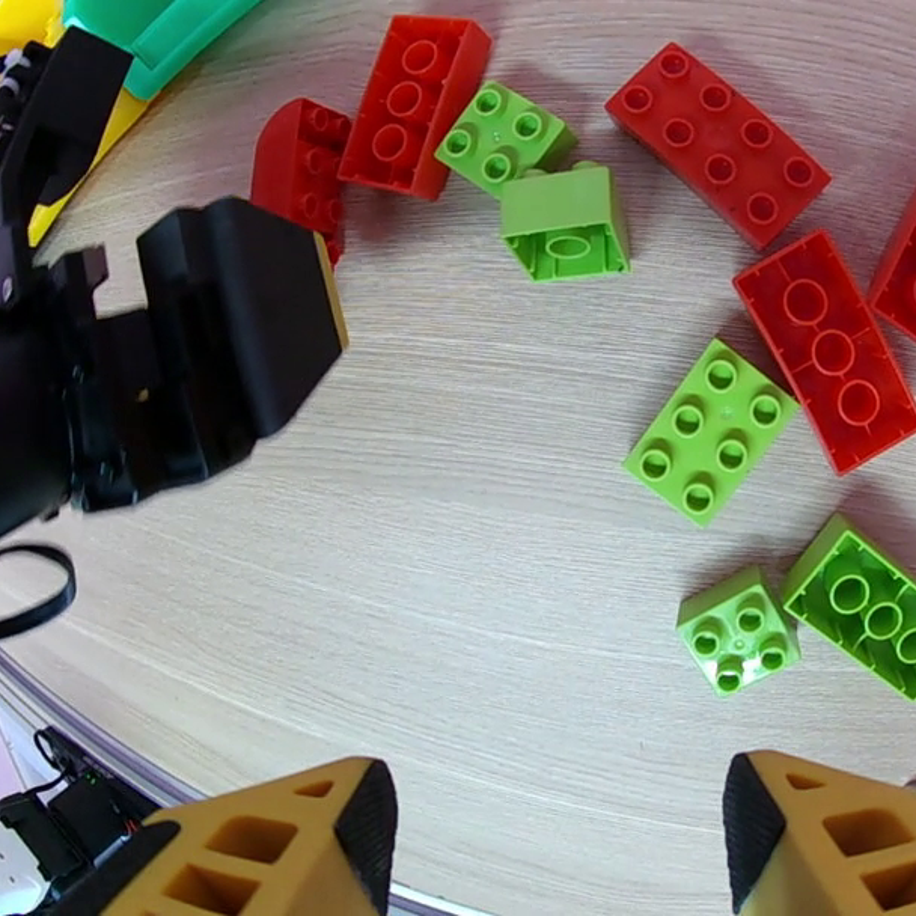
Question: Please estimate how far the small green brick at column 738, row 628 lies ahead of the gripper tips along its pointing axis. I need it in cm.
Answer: Around 8.6cm to go.

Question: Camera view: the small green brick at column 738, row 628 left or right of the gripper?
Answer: Going by the photo, right.

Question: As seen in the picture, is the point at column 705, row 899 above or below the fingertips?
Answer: In the picture, the point at column 705, row 899 is below the fingertips.

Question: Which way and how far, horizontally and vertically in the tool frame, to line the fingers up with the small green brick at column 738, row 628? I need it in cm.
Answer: Move 5.6cm to the right and 4.3cm down.

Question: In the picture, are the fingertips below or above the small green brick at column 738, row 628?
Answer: In the picture, the fingertips are below the small green brick at column 738, row 628.

